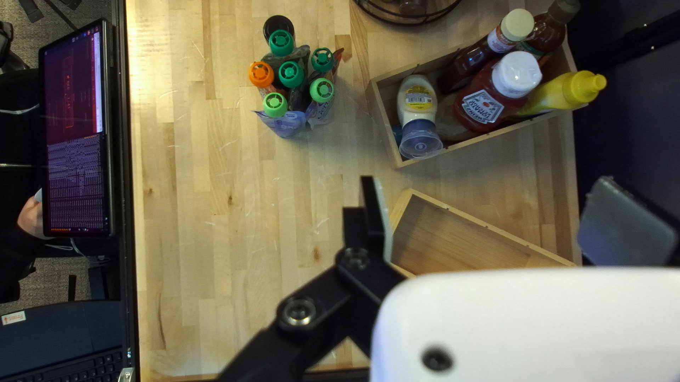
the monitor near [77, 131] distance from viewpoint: 65 cm
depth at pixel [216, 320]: 63 cm
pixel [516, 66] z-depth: 45 cm
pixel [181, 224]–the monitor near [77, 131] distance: 25 cm
